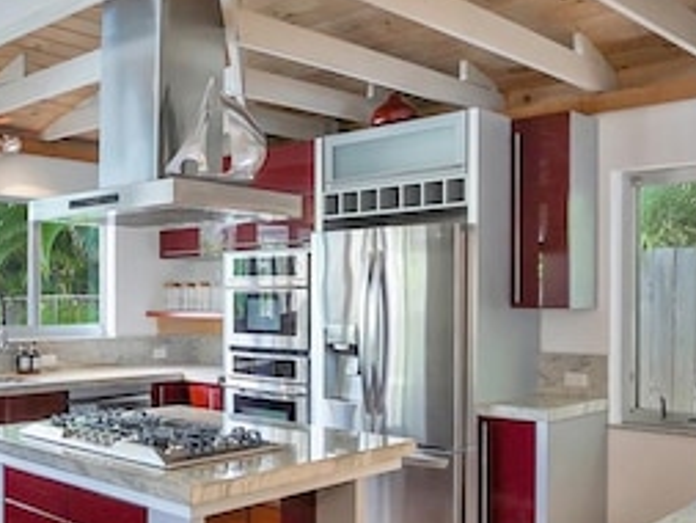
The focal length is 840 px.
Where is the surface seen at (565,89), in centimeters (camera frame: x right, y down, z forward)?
(113, -91, 471)

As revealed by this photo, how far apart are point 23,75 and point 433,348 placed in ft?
8.61

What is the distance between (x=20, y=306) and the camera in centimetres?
521

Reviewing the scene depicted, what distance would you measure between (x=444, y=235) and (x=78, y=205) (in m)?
1.79

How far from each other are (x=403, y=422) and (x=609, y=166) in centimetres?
166

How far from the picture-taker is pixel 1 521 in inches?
118

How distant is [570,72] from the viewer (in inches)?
163

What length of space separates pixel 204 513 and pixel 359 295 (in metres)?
2.05

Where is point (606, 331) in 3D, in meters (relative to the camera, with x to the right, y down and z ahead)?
(1.28, 0.36, 4.42)

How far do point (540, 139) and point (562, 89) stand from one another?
0.53 meters

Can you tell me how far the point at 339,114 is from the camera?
516cm

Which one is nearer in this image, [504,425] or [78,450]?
[78,450]

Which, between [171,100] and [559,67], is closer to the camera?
[171,100]

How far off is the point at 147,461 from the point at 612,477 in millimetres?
2702

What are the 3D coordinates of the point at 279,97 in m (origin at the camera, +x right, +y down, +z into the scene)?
(-0.40, -0.90, 4.72)

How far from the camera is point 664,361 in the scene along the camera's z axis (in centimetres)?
437

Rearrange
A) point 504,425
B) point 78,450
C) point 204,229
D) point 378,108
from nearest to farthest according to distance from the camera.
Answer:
point 78,450, point 204,229, point 504,425, point 378,108

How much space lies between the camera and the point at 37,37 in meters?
4.27

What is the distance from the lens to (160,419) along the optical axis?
3.20m

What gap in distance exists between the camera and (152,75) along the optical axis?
2865 mm

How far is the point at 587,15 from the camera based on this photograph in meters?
4.13

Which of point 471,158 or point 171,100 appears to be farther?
point 471,158

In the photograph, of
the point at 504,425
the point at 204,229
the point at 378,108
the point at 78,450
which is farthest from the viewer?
the point at 378,108
